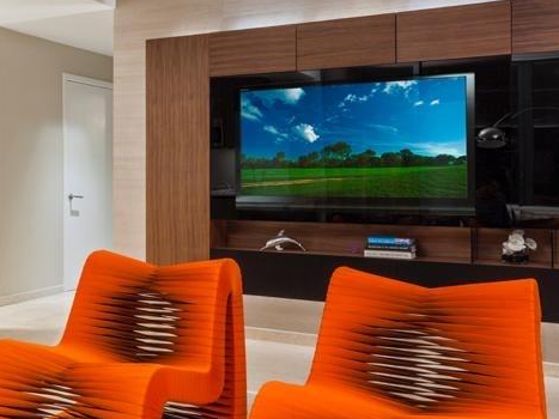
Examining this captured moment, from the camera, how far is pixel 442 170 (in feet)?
14.8

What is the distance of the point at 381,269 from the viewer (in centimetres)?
452

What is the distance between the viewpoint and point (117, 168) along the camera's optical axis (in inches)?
216

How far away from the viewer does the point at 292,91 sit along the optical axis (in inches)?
191

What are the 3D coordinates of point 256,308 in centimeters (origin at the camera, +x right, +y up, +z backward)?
(-19, -70, -526)

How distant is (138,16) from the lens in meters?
5.42

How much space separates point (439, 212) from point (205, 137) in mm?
1604

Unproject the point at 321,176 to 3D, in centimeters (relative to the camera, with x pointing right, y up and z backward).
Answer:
(23, 21, -479)

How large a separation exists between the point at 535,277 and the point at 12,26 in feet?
14.9

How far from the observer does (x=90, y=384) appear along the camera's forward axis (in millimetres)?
2312

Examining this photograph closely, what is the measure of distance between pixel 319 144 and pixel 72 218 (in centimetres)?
328

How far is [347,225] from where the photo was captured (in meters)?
4.90

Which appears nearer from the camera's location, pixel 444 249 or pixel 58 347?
pixel 58 347

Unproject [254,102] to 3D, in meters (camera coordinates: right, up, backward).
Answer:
(-0.20, 0.72, -4.96)

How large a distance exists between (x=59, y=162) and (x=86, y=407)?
4967 millimetres

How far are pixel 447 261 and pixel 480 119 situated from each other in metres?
0.84

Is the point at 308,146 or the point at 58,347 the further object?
the point at 308,146

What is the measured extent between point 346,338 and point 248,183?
8.29 feet

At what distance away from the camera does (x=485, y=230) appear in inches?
186

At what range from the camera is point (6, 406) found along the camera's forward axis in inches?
92.4
